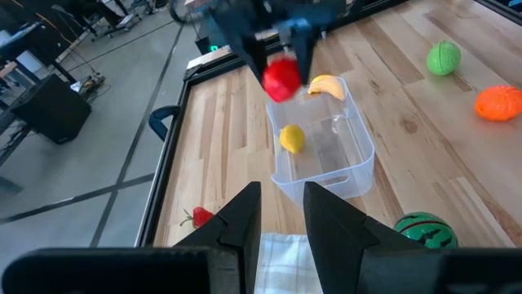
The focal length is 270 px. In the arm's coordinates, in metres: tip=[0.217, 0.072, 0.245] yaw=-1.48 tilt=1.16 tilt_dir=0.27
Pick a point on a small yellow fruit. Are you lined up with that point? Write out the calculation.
Small yellow fruit: at (292, 137)
Where the gripper would land if it went straight down: below the picture
Gap right in the picture ≈ -0.049 m
Gap up in the picture ≈ 0.285 m
Picture right, in the arm's axes = (cos(yaw), sin(yaw)) = (cos(-1.48), sin(-1.48)) = (0.091, -0.996)
Picture up, in the arm's axes = (-sin(yaw), cos(yaw)) = (0.996, 0.091)
Move = gap right × picture right + gap up × picture up = -0.049 × (0.091, -0.996) + 0.285 × (0.996, 0.091) = (0.279, 0.075) m
Goal = tip + move = (0.217, 0.072) + (0.279, 0.075) = (0.496, 0.147) m
Length of the move = √(0.279² + 0.075²) = 0.289 m
Lined up (within 0.02 m)? 0.289 ≥ 0.02, so no
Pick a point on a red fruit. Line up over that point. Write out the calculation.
Red fruit: at (281, 78)
Where the gripper would land if it went straight down: below the picture
Gap right in the picture ≈ -0.021 m
Gap up in the picture ≈ 0.242 m
Picture right, in the arm's axes = (cos(yaw), sin(yaw)) = (cos(-1.48), sin(-1.48)) = (0.091, -0.996)
Picture up, in the arm's axes = (-sin(yaw), cos(yaw)) = (0.996, 0.091)
Move = gap right × picture right + gap up × picture up = -0.021 × (0.091, -0.996) + 0.242 × (0.996, 0.091) = (0.239, 0.043) m
Goal = tip + move = (0.217, 0.072) + (0.239, 0.043) = (0.456, 0.115) m
Length of the move = √(0.239² + 0.043²) = 0.243 m
Lined up before moving (within 0.02 m)? 0.243 ≥ 0.02, so no
